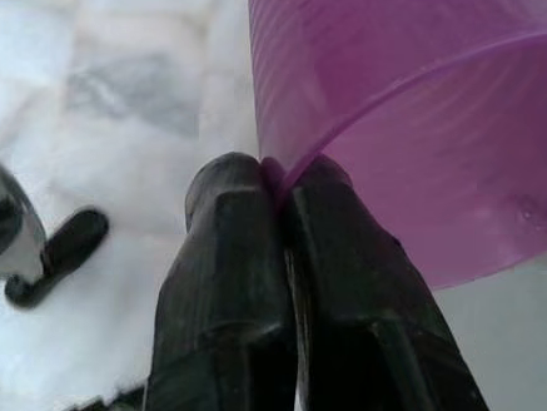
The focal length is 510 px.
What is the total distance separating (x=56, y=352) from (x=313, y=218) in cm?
80.9

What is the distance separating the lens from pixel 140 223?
2.714ft

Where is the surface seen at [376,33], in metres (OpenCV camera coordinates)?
(0.016, -0.028, 0.079)

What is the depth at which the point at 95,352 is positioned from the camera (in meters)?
0.77

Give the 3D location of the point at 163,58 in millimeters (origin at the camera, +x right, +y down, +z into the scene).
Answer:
(-207, -276, 906)

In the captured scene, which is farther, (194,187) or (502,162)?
(502,162)

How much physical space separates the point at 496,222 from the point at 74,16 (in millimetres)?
957

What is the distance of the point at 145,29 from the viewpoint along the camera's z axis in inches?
35.99

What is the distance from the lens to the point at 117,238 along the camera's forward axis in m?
0.81

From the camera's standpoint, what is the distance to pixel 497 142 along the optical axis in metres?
0.14

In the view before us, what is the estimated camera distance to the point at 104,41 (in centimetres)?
90.0

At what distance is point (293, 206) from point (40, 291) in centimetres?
78.6

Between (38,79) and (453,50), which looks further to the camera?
(38,79)

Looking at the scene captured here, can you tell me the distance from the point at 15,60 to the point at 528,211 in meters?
0.96

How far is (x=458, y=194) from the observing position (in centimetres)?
14.2

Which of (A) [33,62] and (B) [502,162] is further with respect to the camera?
(A) [33,62]

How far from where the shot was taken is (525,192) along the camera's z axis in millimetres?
134
